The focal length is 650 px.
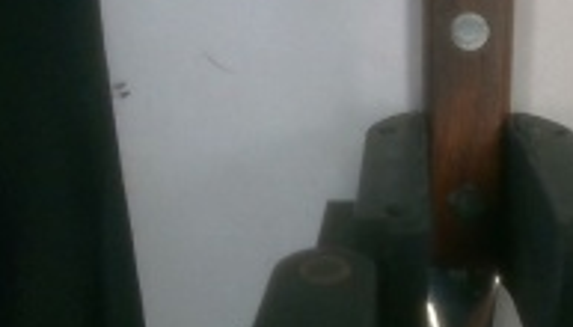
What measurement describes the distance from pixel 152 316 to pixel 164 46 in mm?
47

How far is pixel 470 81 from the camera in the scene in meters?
0.09

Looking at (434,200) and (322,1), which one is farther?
(322,1)

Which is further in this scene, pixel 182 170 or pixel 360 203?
pixel 182 170

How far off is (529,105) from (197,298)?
0.07 meters

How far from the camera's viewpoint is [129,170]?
0.393ft

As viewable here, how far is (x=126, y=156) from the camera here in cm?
12.0

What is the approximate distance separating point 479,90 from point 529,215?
1.9 centimetres

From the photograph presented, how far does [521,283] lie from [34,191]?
0.09 m

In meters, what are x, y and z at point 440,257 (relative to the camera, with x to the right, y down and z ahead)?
(0.022, 0.013, 0.089)

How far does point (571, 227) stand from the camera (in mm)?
66

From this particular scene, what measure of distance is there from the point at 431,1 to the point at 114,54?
0.06 m

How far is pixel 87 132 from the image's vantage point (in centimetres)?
12.0

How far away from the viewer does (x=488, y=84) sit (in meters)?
0.09

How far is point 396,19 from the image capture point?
0.11 metres

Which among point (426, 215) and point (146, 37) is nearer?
point (426, 215)

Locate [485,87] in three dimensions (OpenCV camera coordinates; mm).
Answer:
(27, -10, 85)

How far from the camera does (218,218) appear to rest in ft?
0.39

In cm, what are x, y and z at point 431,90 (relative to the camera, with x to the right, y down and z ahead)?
(2.0, -1.0, 8.7)

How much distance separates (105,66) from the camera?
0.12 metres

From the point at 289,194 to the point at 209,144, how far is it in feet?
0.05
